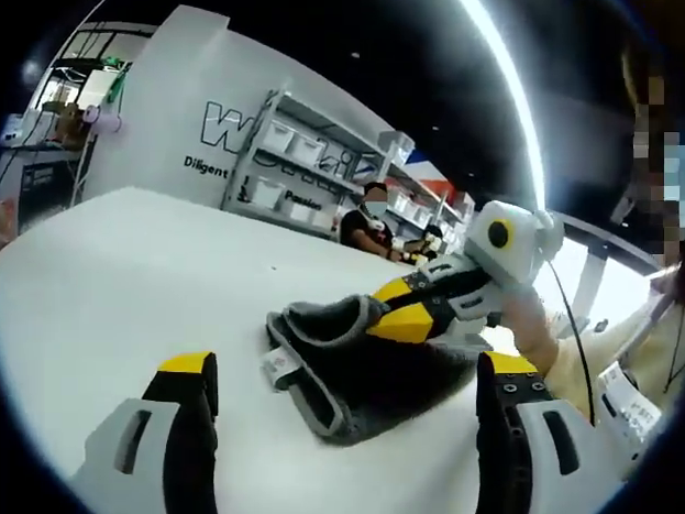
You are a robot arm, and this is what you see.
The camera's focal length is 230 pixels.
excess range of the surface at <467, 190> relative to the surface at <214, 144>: 2.97 m
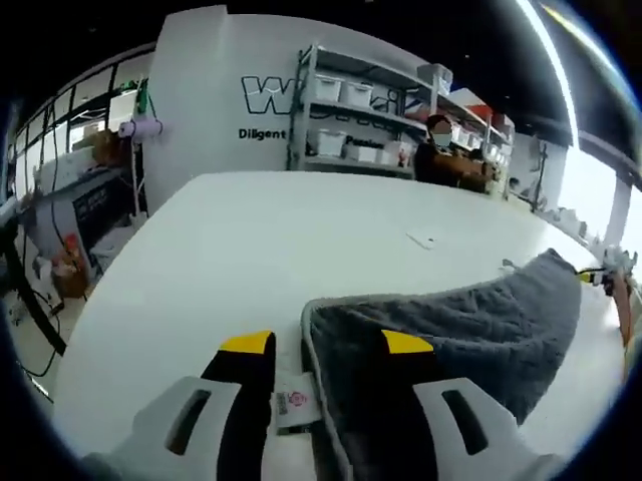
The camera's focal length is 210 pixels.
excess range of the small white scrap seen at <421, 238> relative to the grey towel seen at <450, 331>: 0.19 m
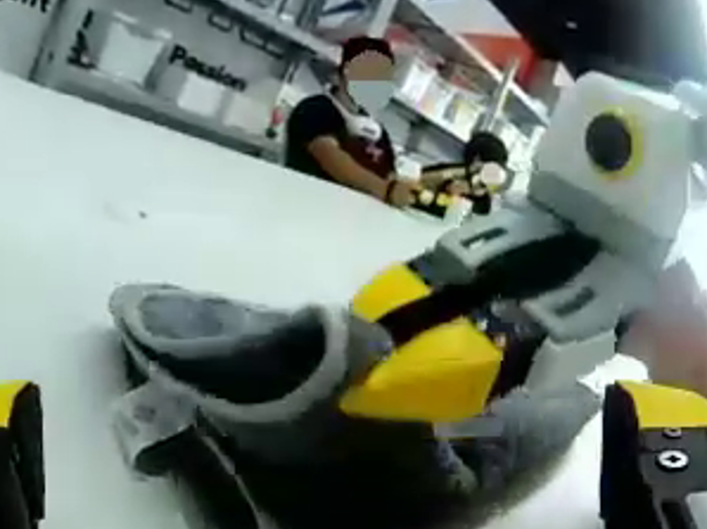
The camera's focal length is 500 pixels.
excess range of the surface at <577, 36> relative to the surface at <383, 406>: 4.20 m
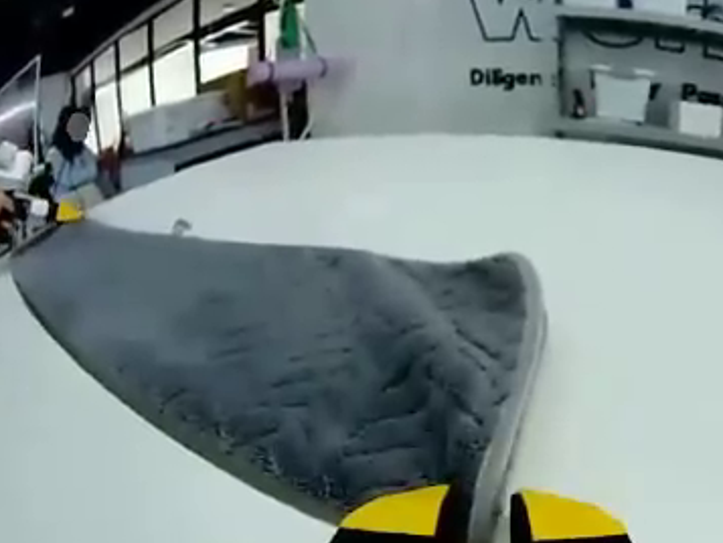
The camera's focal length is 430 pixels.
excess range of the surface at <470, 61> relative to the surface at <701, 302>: 2.18 m
